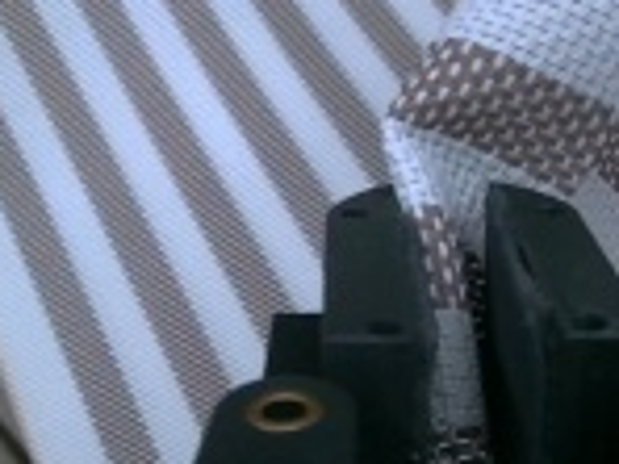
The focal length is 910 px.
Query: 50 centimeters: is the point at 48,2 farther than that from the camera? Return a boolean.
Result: False
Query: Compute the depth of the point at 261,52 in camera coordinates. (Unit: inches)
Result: 10.5 inches.
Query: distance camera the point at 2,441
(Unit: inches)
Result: 12.5 inches or so.
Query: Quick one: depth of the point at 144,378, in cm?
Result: I'd estimate 23.3 centimeters.
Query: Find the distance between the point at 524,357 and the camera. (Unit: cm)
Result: Its depth is about 8.3 centimeters.
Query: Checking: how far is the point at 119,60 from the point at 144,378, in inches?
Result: Straight line: 3.8 inches.
